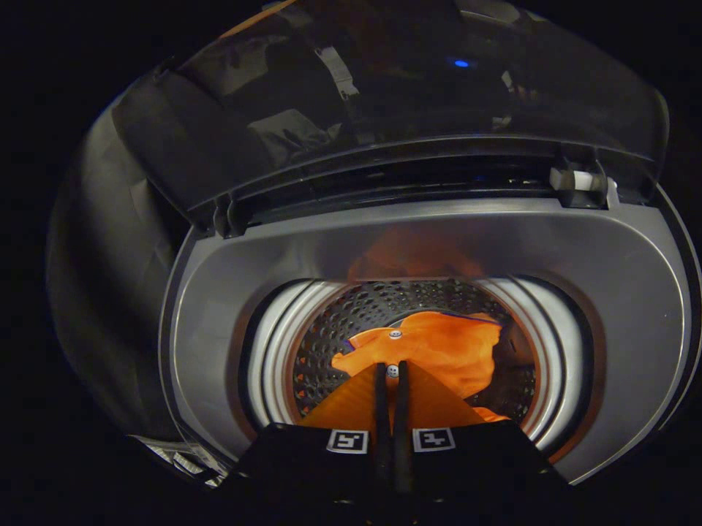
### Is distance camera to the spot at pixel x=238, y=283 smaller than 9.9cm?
no

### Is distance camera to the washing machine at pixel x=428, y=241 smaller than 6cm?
no

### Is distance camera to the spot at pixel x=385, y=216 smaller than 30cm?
yes

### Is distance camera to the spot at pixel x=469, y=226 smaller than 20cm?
yes

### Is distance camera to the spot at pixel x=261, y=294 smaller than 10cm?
no

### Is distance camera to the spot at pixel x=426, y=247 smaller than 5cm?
no

